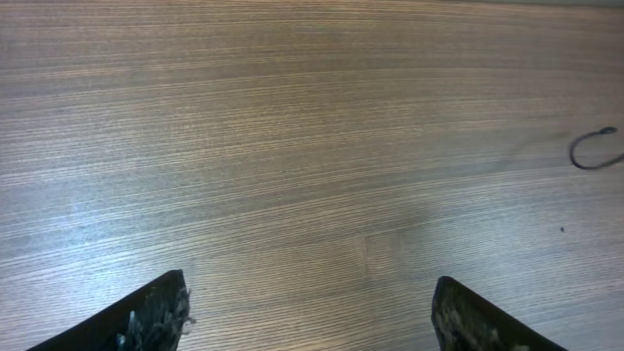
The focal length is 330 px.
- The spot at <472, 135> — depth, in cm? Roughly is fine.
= 38
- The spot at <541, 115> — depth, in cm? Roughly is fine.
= 41
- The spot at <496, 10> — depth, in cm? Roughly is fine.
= 43
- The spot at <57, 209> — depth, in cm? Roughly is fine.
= 28
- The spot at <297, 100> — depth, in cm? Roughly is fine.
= 35
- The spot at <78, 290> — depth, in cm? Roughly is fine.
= 27
